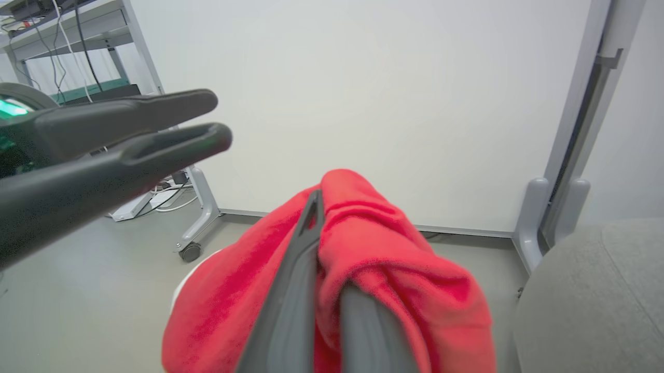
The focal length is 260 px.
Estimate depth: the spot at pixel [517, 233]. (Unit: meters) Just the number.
0.638
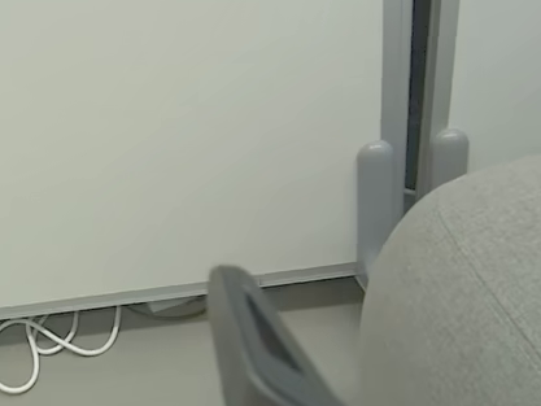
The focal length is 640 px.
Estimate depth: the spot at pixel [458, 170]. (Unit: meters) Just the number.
0.826
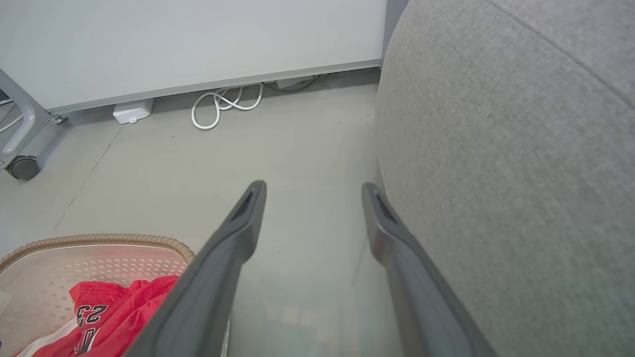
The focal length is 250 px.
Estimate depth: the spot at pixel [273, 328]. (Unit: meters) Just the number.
0.350
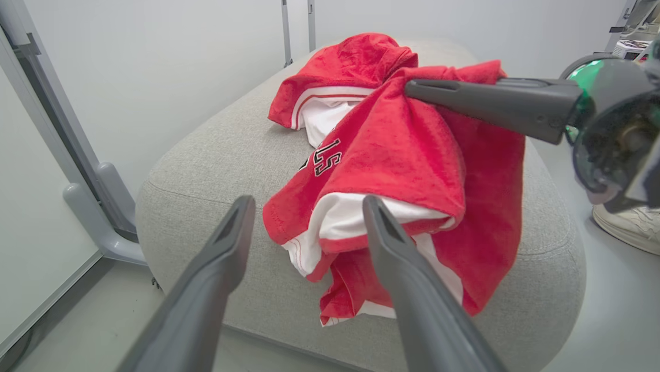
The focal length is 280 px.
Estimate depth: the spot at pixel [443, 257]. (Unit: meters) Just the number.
0.191
